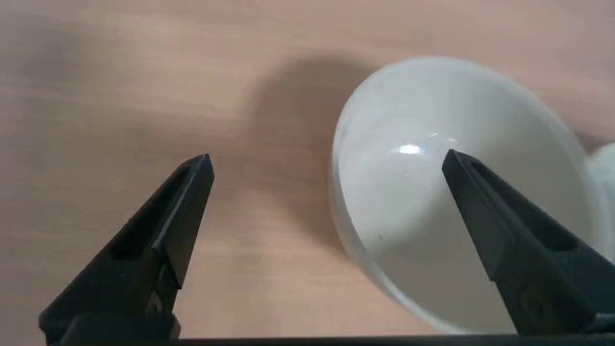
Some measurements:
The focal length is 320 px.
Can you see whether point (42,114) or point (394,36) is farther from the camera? point (394,36)
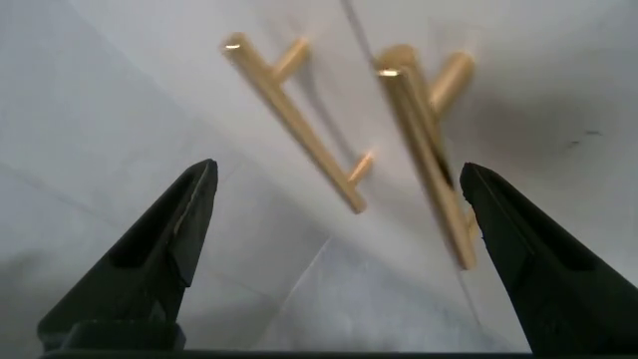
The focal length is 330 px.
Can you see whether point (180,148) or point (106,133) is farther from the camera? point (180,148)
